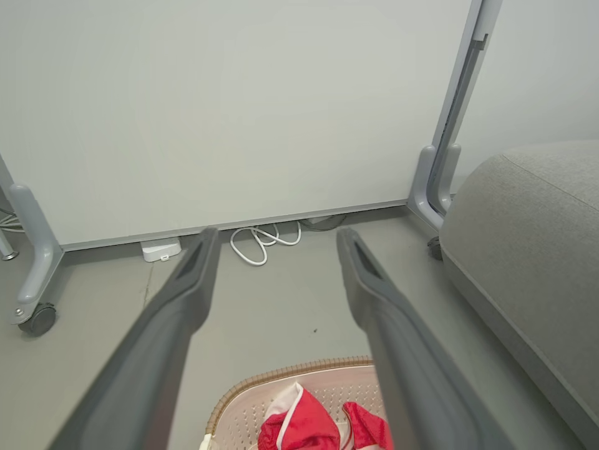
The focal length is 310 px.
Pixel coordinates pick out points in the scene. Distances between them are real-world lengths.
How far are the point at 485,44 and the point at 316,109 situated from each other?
409 mm

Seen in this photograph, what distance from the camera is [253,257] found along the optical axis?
0.781 metres

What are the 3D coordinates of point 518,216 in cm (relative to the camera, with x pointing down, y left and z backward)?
(-1.3, -33.9, -47.7)

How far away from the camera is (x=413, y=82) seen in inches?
26.73

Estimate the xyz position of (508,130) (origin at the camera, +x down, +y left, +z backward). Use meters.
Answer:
(-0.260, -0.575, -0.837)

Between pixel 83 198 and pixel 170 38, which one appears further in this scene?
pixel 83 198

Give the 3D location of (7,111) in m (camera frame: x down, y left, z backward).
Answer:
(-0.201, 0.520, -0.496)

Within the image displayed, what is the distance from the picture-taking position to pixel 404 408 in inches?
2.25

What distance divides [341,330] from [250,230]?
385mm

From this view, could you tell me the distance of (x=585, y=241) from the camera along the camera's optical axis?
1.284 feet

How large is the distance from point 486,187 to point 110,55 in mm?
694

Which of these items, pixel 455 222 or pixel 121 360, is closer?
pixel 121 360

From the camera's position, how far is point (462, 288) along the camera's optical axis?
24.61 inches

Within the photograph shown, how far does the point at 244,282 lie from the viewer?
2.342 ft

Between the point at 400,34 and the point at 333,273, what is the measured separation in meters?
0.540

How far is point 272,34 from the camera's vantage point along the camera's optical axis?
1.789 ft

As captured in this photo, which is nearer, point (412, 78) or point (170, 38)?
point (170, 38)

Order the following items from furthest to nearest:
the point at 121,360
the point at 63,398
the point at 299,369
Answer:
the point at 63,398
the point at 299,369
the point at 121,360

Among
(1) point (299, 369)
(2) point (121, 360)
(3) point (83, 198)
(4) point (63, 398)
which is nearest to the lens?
(2) point (121, 360)

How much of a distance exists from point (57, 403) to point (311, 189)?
65.2cm

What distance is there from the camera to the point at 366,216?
0.942 meters

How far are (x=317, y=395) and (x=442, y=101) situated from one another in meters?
0.690

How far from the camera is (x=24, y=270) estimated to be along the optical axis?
711mm
